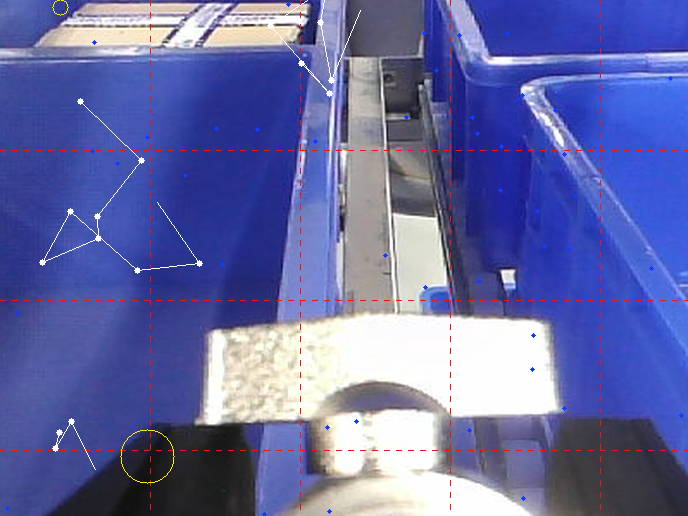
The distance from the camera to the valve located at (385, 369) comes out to 0.109m.
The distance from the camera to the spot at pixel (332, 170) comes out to 0.412m.
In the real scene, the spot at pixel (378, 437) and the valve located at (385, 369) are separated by 0.009m, point to point.
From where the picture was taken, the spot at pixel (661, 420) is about 0.312m away.
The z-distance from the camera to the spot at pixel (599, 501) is 0.093m.
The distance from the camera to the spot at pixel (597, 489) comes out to 0.094m.
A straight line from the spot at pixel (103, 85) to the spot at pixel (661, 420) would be 0.391m long.
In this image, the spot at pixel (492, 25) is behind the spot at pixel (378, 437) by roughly 0.803m.
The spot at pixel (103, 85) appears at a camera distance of 0.542m.
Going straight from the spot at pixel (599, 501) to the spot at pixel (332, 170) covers 0.329m.
